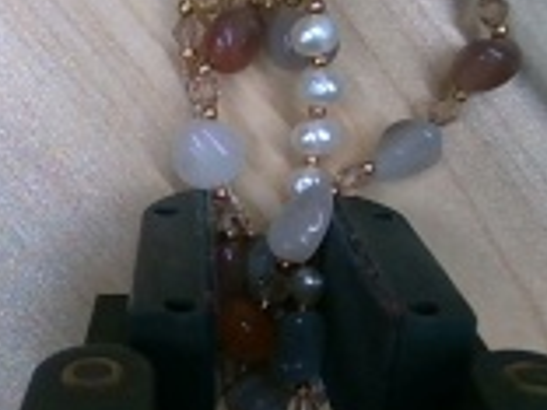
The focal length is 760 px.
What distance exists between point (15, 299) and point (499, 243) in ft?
0.228

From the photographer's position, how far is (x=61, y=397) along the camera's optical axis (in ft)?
0.214

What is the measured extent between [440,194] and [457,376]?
0.039 meters

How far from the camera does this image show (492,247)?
111 mm

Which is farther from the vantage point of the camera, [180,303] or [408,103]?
[408,103]

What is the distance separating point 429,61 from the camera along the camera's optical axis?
0.107 m

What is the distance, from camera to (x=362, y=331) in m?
0.080

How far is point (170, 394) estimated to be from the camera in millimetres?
74

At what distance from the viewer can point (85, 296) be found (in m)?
0.107

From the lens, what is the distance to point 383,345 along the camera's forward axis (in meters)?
0.074

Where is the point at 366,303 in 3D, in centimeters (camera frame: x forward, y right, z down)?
(7.9, 0.9, 1.0)

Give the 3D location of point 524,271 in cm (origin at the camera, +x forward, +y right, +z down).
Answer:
(11.2, 3.5, 1.0)

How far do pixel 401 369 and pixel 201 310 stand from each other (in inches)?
0.79

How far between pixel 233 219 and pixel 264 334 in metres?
0.015

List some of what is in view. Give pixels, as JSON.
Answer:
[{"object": "bracelet", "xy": [313, 110]}]

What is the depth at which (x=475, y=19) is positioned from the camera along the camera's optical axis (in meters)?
0.106

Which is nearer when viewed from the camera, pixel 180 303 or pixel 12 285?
pixel 180 303
